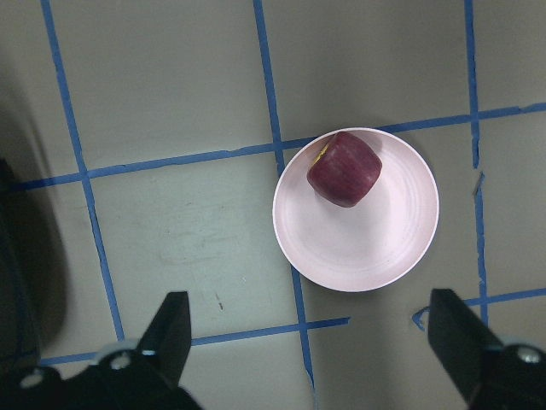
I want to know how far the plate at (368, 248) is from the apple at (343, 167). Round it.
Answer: 14 cm.
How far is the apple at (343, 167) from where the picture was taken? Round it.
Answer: 41 cm.
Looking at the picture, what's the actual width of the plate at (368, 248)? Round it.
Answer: 19 cm.
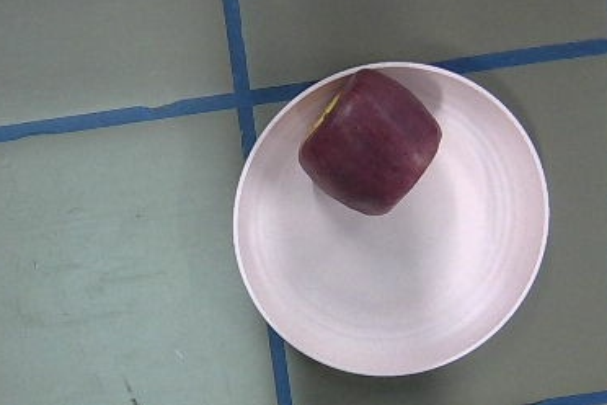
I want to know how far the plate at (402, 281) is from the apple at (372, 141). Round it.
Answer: 12 cm.
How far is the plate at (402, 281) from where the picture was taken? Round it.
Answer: 50 cm.
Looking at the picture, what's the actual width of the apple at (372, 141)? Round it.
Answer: 6 cm.
